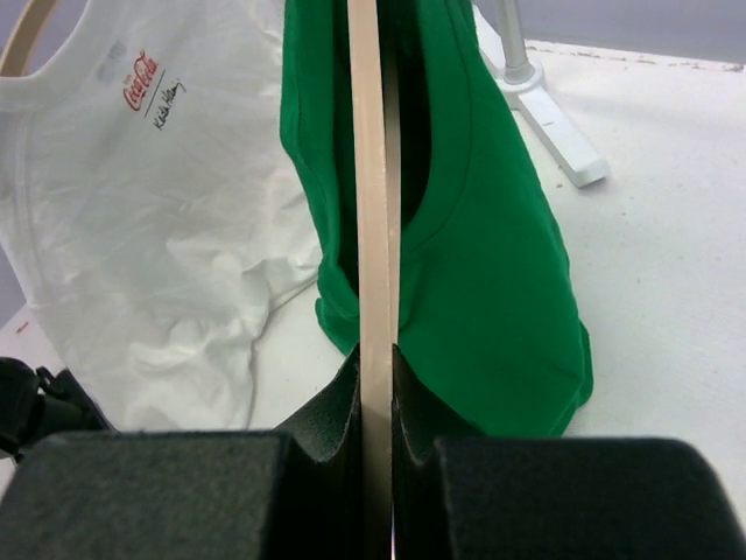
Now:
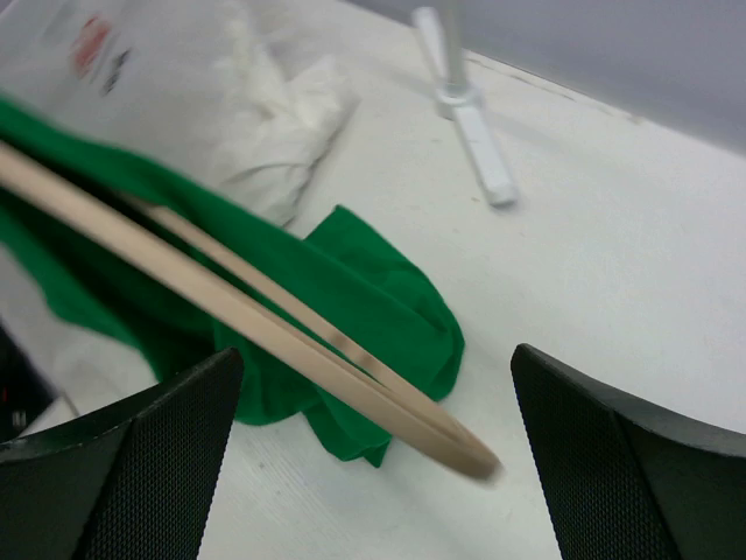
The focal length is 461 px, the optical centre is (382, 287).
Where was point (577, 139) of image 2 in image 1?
[669, 102]
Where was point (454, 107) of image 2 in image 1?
[518, 94]
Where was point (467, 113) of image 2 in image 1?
[535, 97]
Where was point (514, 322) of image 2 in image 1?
[638, 314]
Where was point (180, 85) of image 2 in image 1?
[230, 115]
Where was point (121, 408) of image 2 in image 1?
on the gripper
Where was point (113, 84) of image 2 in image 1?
[165, 118]
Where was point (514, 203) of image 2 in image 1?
[607, 181]
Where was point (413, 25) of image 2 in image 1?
hidden
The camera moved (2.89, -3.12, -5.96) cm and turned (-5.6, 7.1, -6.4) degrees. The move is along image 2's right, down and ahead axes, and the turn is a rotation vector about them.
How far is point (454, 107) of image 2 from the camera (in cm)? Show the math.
Match in image 1: (518, 94)
Lens distortion: small
Corrected for the turn = (518, 94) rotated by (5.6, -7.1, 6.4) degrees = (486, 60)
Shift in y = 60 - 107 = -47 px
Pixels from centre = 60 - 287 = -227 px
Depth = (focal length * move down - pixels from centre * move ahead) / shift = (461 * (-3.12) - (-227) * (-5.96)) / (-47) = (-1438.32 - 1352.92) / (-47) = -2791.24 / (-47) = 59.4 cm
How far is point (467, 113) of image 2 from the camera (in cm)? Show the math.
Match in image 1: (535, 97)
Lens distortion: small
Corrected for the turn = (535, 97) rotated by (5.6, -7.1, 6.4) degrees = (502, 66)
Shift in y = 66 - 113 = -47 px
Pixels from centre = 66 - 287 = -221 px
Depth = (focal length * move down - pixels from centre * move ahead) / shift = (461 * (-3.12) - (-221) * (-5.96)) / (-47) = (-1438.32 - 1317.16) / (-47) = -2755.48 / (-47) = 58.6 cm
